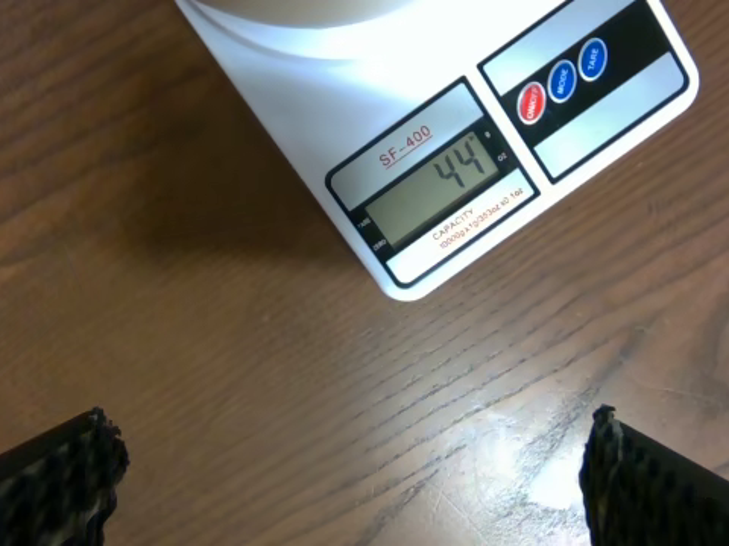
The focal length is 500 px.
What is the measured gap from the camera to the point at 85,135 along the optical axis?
0.212 m

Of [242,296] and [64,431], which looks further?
[242,296]

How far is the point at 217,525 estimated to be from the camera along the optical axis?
21.8 centimetres

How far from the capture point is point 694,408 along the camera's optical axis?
0.710ft

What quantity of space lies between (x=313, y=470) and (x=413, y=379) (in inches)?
2.37

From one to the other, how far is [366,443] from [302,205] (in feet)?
0.355

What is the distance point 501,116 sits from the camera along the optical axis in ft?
0.632

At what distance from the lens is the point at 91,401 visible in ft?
0.709

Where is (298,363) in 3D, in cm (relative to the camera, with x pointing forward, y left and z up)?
(21.6, 2.9, -4.0)

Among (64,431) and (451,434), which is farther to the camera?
(451,434)

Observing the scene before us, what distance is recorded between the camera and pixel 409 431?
0.711 ft

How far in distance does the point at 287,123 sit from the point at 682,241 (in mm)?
174

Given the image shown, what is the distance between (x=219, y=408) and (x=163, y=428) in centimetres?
2.7

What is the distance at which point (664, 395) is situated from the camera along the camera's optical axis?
0.710 ft

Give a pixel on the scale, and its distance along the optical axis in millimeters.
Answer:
[444, 175], 194 millimeters

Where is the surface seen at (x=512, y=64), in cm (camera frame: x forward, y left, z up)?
(19.0, -5.7, 8.1)

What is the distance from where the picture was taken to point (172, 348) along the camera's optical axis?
21.5cm

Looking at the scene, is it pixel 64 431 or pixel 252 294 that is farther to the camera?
pixel 252 294
